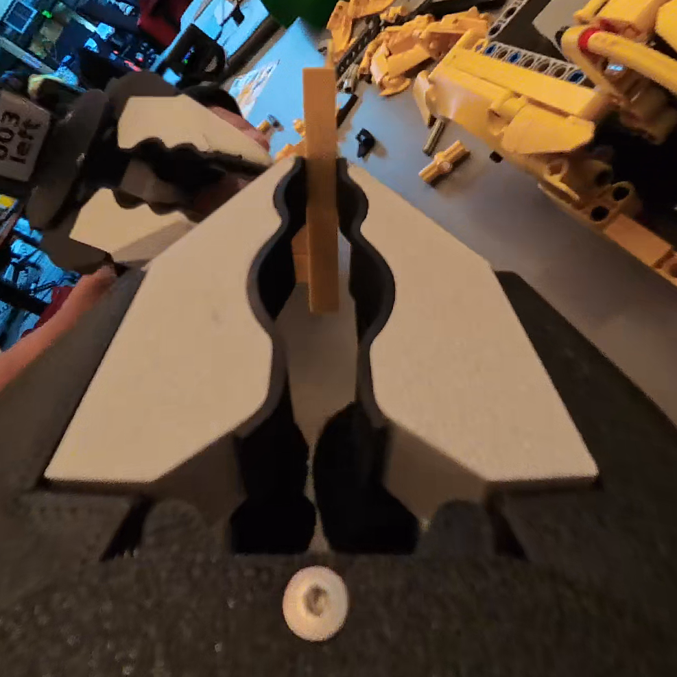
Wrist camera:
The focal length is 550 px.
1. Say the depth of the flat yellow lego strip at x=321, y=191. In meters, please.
The flat yellow lego strip at x=321, y=191 sits about 0.134 meters away.
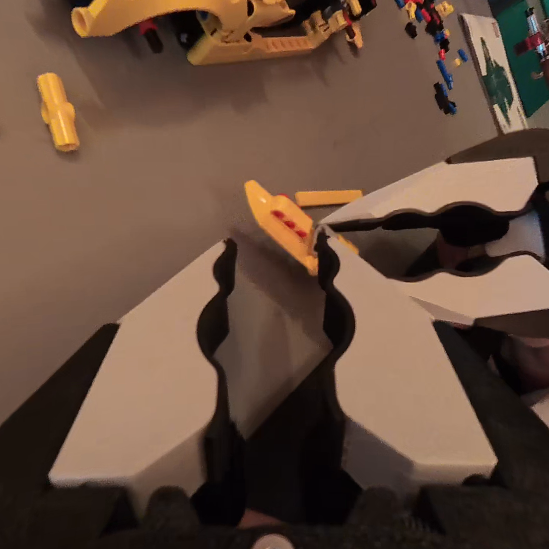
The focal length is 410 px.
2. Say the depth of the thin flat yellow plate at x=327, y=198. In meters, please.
The thin flat yellow plate at x=327, y=198 sits about 0.237 meters away.
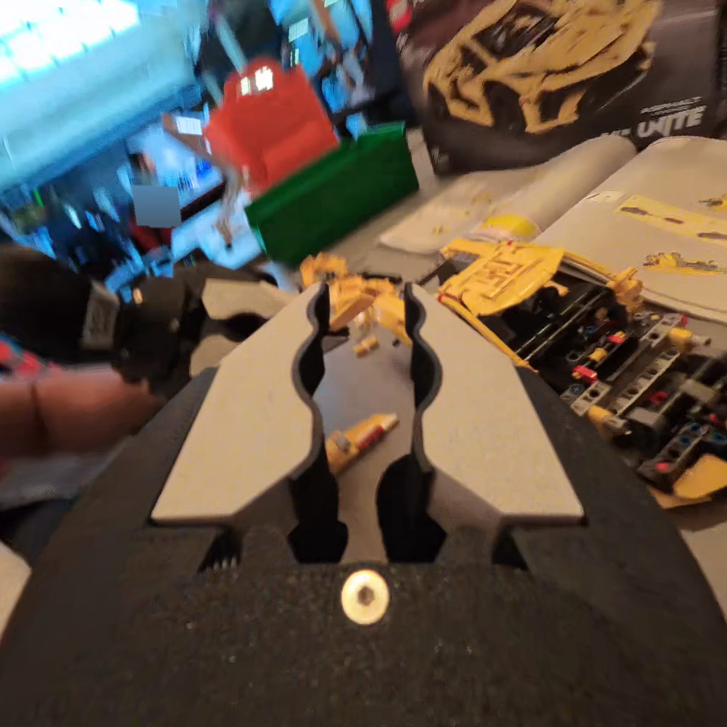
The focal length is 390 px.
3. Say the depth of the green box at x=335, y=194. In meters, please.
The green box at x=335, y=194 sits about 0.596 meters away.
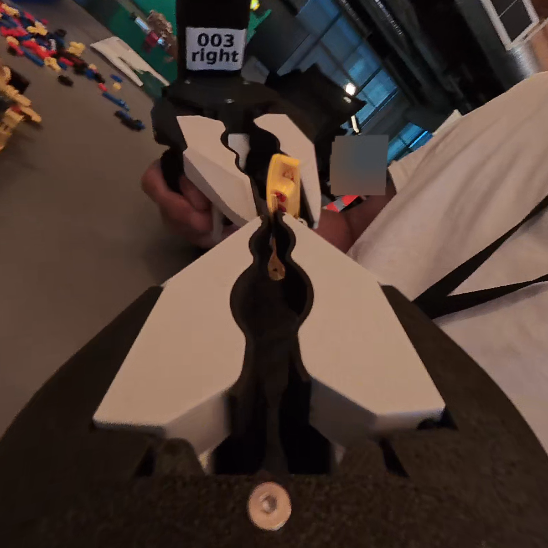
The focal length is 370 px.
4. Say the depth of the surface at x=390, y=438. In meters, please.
The surface at x=390, y=438 sits about 0.064 meters away.
